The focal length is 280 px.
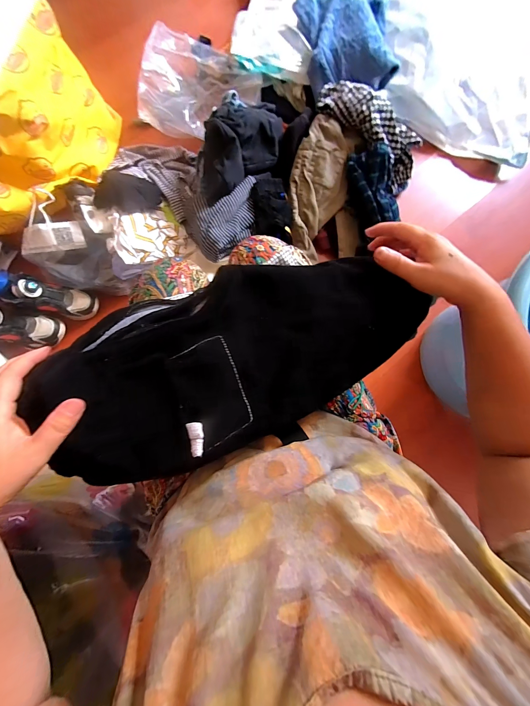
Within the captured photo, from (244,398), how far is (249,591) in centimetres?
14.5

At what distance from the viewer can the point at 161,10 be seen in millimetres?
917

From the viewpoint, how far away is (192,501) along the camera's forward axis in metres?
0.293

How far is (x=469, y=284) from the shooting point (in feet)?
0.898

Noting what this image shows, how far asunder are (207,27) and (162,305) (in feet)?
3.779

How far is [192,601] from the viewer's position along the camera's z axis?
192mm

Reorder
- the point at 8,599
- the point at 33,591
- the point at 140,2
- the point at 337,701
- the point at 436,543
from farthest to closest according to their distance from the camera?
the point at 140,2 → the point at 33,591 → the point at 8,599 → the point at 436,543 → the point at 337,701

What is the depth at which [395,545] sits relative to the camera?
19.2 cm

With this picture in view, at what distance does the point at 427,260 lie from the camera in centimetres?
29.6

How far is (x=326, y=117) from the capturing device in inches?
28.32

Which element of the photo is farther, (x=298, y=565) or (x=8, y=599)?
(x=8, y=599)

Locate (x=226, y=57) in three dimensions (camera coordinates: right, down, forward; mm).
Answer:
(-111, -851, 802)

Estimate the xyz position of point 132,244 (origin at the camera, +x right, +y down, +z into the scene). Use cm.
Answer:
(-32.2, -26.2, 67.4)

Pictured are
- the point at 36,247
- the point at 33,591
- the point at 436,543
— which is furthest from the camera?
the point at 36,247

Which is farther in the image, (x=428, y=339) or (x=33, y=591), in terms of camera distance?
(x=428, y=339)

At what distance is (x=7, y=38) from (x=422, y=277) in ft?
2.879

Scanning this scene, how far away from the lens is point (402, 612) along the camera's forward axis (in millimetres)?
156

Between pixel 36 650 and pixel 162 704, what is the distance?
169mm

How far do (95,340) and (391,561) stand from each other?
1.013 ft

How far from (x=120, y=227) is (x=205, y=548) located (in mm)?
691

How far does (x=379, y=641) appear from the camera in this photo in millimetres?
145

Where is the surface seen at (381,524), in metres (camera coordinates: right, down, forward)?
(0.086, 0.126, 0.205)

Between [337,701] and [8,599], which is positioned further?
[8,599]
